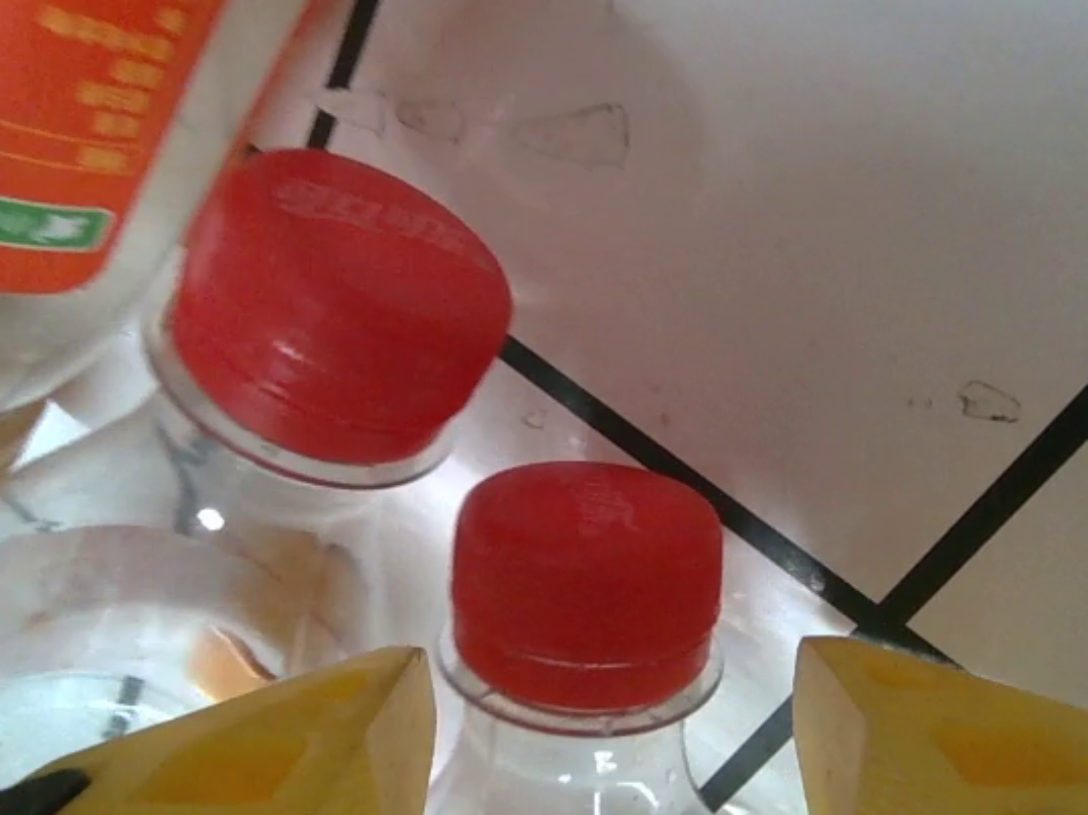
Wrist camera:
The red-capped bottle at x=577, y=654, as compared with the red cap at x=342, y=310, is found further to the right in the image.
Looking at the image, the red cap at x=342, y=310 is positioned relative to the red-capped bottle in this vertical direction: up.
